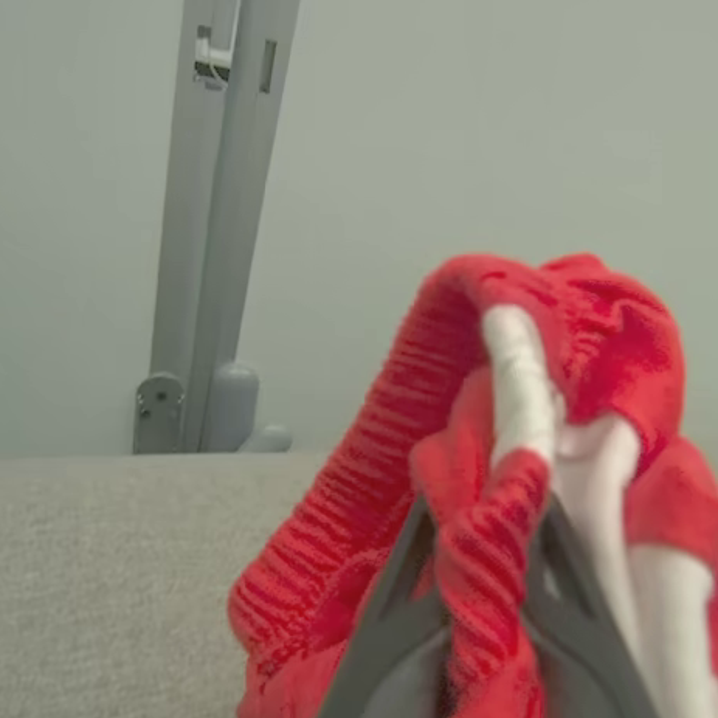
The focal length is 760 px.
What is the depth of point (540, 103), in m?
0.632
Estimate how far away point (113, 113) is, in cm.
49.2
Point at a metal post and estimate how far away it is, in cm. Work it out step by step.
Position in the image: (217, 196)
Opposite edges: (167, 186), (264, 197)
Size in pixels = √((264 − 167)² + (197 − 186)²) = 98 px
Physical size ≈ 7.0 cm
Distance from the camera = focal length × physical size / size in pixels = 760 × 7.0 / 98 = 54.3 cm
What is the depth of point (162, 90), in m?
0.499
